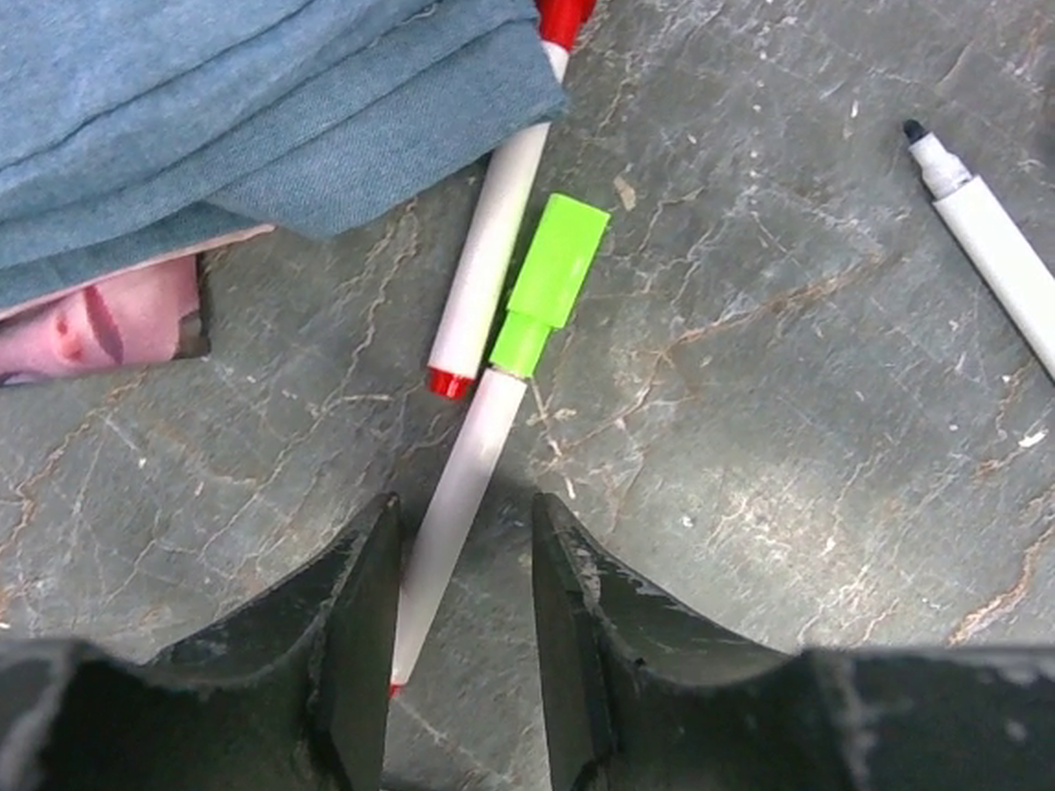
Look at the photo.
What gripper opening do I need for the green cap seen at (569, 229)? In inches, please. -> 0.5
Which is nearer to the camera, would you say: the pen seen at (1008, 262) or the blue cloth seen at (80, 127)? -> blue cloth
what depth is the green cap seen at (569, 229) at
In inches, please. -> 5.3
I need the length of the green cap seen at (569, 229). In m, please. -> 0.035
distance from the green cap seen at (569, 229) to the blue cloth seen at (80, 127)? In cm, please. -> 8.3
